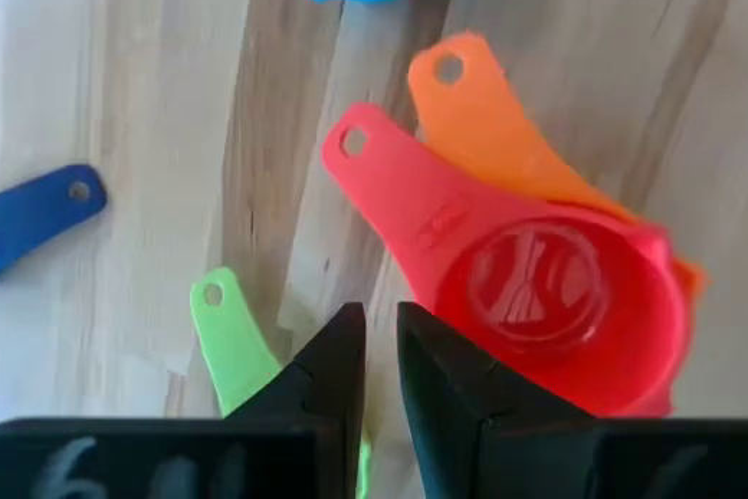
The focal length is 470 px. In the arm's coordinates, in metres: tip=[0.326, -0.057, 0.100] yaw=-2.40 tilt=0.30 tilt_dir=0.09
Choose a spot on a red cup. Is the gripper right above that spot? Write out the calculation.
Red cup: pixel (555, 305)
Spot straight below the gripper: (410, 274)
Error right in the image ≈ 0.055 m
Error up in the image ≈ -0.021 m
Image right, in the arm's axes = (cos(yaw), sin(yaw)) = (cos(-2.40), sin(-2.40)) = (-0.737, -0.675)
Image up, in the arm's axes = (-sin(yaw), cos(yaw)) = (0.675, -0.737)
Move = error right * image right + error up * image up = 0.055 * (-0.737, -0.675) + (-0.021) * (0.675, -0.737) = (-0.055, -0.022) m
Goal = tip + move = (0.326, -0.057) + (-0.055, -0.022) = (0.271, -0.079) m
Length of the move = sqrt((-0.055)^2 + (-0.022)^2) = 0.059 m
Lined up (within 0.02 m)? 0.059 >= 0.02, so no
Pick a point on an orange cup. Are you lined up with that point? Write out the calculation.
Orange cup: pixel (491, 118)
Spot straight below the gripper: (410, 274)
Error right in the image ≈ 0.025 m
Error up in the image ≈ 0.052 m
Image right, in the arm's axes = (cos(yaw), sin(yaw)) = (cos(-2.40), sin(-2.40)) = (-0.737, -0.675)
Image up, in the arm's axes = (-sin(yaw), cos(yaw)) = (0.675, -0.737)
Move = error right * image right + error up * image up = 0.025 * (-0.737, -0.675) + 0.052 * (0.675, -0.737) = (0.017, -0.055) m
Goal = tip + move = (0.326, -0.057) + (0.017, -0.055) = (0.343, -0.112) m
Length of the move = sqrt(0.017^2 + (-0.055)^2) = 0.058 m
Lined up (within 0.02 m)? 0.058 >= 0.02, so no
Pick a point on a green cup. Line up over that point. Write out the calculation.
Green cup: pixel (232, 347)
Spot straight below the gripper: (410, 274)
Error right in the image ≈ -0.086 m
Error up in the image ≈ -0.046 m
Image right, in the arm's axes = (cos(yaw), sin(yaw)) = (cos(-2.40), sin(-2.40)) = (-0.737, -0.675)
Image up, in the arm's axes = (-sin(yaw), cos(yaw)) = (0.675, -0.737)
Move = error right * image right + error up * image up = -0.086 * (-0.737, -0.675) + (-0.046) * (0.675, -0.737) = (0.032, 0.092) m
Goal = tip + move = (0.326, -0.057) + (0.032, 0.092) = (0.358, 0.035) m
Length of the move = sqrt(0.032^2 + 0.092^2) = 0.097 m
Lined up before moving (within 0.02 m)? 0.097 >= 0.02, so no
